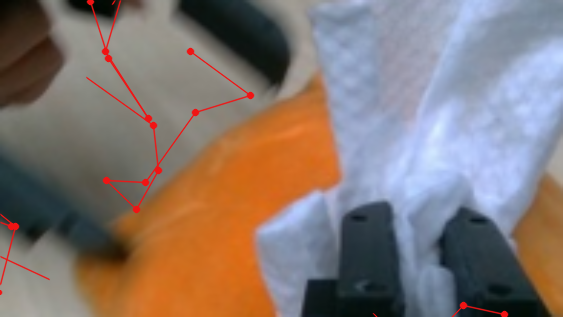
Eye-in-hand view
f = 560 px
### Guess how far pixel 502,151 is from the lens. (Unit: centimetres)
10.4 cm

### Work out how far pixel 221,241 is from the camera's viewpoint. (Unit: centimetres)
11.0 cm

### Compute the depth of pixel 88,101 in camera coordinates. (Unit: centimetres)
32.2 cm

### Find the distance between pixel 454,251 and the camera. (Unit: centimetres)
8.4 cm

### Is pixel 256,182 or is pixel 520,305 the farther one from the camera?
pixel 256,182

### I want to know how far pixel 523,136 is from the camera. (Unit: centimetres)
10.2 cm

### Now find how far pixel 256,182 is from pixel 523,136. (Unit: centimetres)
5.5 cm

